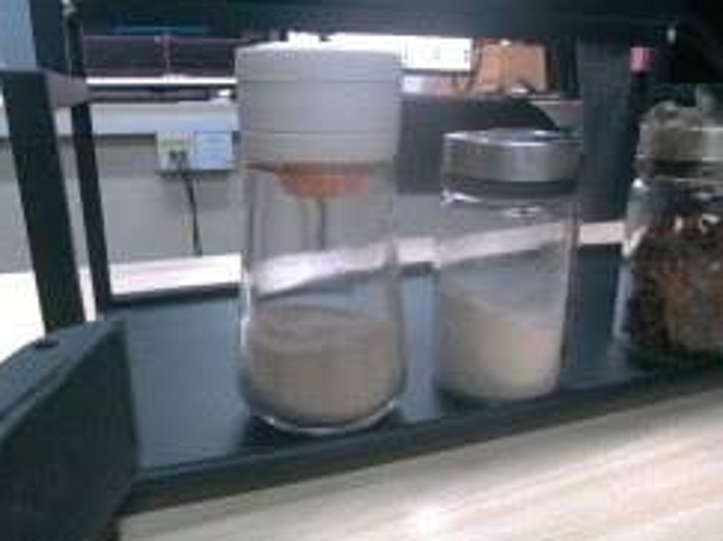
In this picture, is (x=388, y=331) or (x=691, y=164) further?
(x=691, y=164)

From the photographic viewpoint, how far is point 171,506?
0.870 feet

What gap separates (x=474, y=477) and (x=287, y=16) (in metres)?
0.301

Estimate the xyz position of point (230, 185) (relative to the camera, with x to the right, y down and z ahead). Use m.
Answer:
(-0.370, -0.239, 1.863)

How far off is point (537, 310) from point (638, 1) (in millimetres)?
329

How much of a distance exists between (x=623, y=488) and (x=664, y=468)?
0.030 meters

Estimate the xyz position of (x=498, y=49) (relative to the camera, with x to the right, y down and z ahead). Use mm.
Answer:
(488, -785, 2313)

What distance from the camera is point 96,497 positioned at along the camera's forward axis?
0.273ft

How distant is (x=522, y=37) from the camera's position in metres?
0.484

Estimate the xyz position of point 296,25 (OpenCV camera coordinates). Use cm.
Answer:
(-4.1, -15.5, 41.9)

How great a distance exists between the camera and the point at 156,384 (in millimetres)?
351

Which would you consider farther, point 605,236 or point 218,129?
point 218,129

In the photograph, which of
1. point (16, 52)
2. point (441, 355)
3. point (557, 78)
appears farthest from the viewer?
point (557, 78)

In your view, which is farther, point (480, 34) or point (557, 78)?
point (557, 78)

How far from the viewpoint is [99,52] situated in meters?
2.007

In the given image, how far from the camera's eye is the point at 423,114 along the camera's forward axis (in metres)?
1.279

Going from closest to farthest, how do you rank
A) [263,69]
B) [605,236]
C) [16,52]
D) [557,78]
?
1. [263,69]
2. [605,236]
3. [16,52]
4. [557,78]

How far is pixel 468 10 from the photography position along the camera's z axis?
0.458m

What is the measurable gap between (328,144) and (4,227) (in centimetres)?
169.5

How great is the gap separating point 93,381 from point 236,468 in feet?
0.612

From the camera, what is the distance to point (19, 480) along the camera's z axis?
67 millimetres

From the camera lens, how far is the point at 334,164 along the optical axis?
256mm

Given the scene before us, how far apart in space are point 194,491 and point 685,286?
29.2 centimetres
